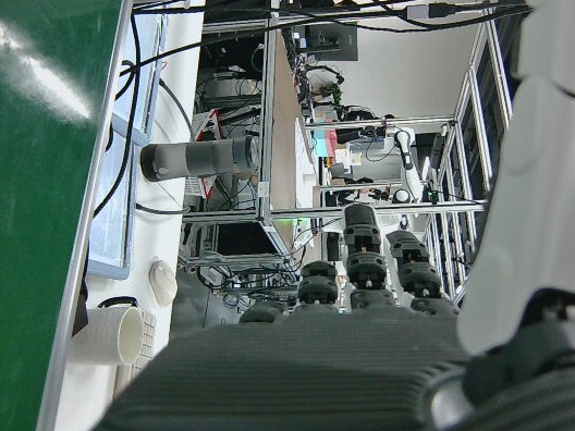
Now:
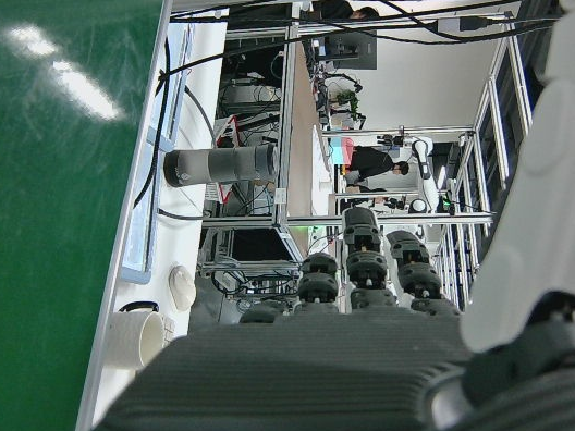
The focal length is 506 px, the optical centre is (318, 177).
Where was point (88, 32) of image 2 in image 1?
[41, 20]
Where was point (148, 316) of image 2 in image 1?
[126, 311]
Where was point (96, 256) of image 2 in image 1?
[55, 248]
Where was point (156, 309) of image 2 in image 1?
[135, 304]
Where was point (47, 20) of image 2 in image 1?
out of view
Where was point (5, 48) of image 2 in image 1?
out of view
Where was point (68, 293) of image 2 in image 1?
[25, 285]
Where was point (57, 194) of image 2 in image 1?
[10, 185]
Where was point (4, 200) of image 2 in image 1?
out of view
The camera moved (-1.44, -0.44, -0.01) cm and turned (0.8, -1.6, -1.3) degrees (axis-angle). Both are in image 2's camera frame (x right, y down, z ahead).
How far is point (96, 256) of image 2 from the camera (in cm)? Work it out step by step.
In image 1: (55, 248)
Lens distortion: small
With the camera's turn undone = (55, 248) rotated by (-0.8, 1.6, 1.3) degrees = (71, 248)
Disparity in x = 71 - 96 = -25 px
Pixels from centre = 71 - 318 = -247 px
Depth = (focal length * move right - pixels from centre * move ahead) / disparity = (506 * (-1.44) - (-247) * (-0.01)) / (-25) = (-728.64 - 2.47) / (-25) = -731.11 / (-25) = 29.2 cm
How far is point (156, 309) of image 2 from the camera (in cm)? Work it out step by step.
In image 1: (135, 304)
Lens distortion: small
With the camera's turn undone = (135, 304) rotated by (-0.8, 1.6, 1.3) degrees = (147, 306)
Disparity in x = 147 - 156 = -9 px, too small to triangulate
Estimated depth ≈ 82.8 cm
